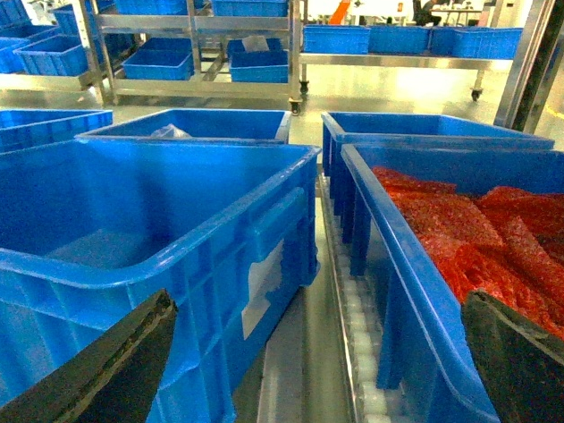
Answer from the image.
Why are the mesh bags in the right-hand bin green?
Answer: They aren't green; the mesh bags in the right-hand bin are red.
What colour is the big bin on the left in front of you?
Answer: The big bin on the left is blue.
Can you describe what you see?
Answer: I see large blue plastic bins side by side, the right one holding mesh bags, with shelves of more blue bins behind them and my dark gripper fingers at the bottom edges.
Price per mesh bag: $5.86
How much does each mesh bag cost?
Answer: $5.86
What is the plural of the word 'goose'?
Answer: Geese
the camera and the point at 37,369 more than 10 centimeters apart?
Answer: yes
